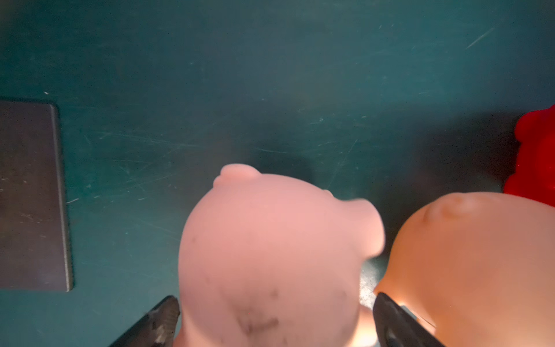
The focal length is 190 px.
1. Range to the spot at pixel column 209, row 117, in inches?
Estimated at 6.3 inches.
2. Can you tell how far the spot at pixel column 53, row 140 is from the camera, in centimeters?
That's 15.3 centimeters.
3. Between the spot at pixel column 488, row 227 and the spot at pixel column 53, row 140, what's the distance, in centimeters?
It comes to 29.5 centimeters.
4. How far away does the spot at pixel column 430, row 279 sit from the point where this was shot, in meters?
I'd say 0.108 meters.
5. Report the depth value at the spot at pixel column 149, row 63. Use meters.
I'd estimate 0.155 meters.
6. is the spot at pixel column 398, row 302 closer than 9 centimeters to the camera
No
